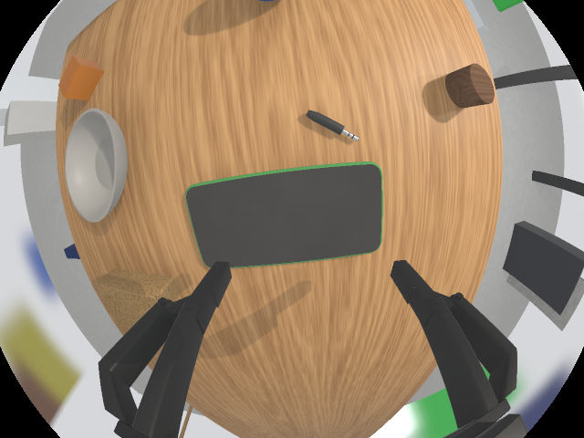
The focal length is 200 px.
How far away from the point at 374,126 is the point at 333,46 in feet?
0.25

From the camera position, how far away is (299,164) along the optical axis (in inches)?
5.70

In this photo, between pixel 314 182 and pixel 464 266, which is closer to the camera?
pixel 314 182

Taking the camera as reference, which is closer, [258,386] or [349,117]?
[349,117]

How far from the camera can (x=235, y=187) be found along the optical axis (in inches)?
5.58

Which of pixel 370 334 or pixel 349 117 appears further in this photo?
pixel 370 334

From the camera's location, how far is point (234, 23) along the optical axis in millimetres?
105

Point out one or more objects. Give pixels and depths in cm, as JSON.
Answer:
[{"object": "cylinder", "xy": [465, 88], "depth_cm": 9.5}, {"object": "box", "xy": [134, 294], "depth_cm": 14.0}, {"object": "bowl", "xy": [95, 164], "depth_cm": 13.6}, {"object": "plug", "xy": [329, 124], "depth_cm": 12.8}, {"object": "phone", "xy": [288, 214], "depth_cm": 14.8}]

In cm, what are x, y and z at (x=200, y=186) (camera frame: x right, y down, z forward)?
(-7.1, -2.5, 14.1)

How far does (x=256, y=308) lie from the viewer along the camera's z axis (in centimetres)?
18.7

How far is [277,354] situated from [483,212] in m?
0.30

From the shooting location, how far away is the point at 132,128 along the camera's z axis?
0.13m

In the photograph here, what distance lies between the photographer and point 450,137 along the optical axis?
0.13m

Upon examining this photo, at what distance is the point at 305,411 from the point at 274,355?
264 millimetres

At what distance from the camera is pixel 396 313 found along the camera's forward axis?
7.52 inches

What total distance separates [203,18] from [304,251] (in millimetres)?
234

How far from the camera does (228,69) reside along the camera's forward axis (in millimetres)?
121

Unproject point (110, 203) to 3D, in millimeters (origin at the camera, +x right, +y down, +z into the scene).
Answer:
(-152, -13, 117)
